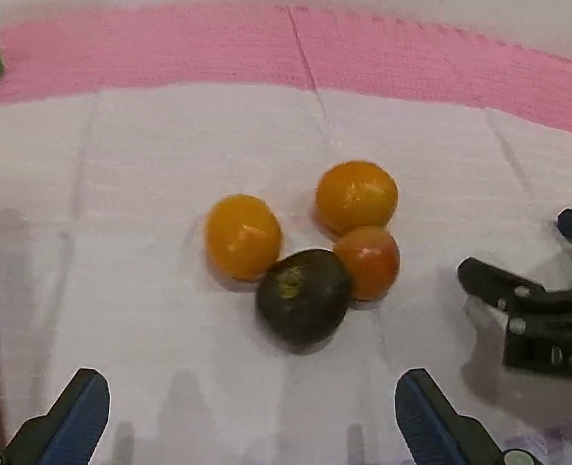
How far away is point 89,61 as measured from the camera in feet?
0.988

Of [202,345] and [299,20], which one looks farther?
[299,20]

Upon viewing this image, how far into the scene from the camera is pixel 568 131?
33.2 cm

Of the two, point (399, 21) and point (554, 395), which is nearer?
point (554, 395)

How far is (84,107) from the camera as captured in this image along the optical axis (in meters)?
0.263

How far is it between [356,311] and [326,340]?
0.83 inches

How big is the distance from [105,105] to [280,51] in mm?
147

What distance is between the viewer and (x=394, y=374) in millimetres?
175

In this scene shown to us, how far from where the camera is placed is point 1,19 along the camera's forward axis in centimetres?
33.0

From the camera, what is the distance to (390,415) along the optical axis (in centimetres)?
16.4

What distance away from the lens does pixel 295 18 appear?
369mm

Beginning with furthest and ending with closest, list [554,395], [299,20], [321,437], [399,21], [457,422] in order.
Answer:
[399,21]
[299,20]
[554,395]
[321,437]
[457,422]

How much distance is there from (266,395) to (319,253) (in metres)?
0.062

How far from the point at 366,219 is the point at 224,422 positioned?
110 millimetres

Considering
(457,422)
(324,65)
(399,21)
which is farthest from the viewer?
(399,21)

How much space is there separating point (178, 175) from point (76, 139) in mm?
77

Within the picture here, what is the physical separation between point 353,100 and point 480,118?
0.352ft

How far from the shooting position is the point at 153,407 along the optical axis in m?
0.153

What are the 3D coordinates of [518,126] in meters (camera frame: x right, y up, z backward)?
(0.194, 0.090, -0.314)

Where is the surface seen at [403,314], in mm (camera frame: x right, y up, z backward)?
(56, -38, -194)

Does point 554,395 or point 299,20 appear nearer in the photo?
point 554,395

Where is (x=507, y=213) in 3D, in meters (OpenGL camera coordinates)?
(0.141, 0.014, -0.247)

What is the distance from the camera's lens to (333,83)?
307mm
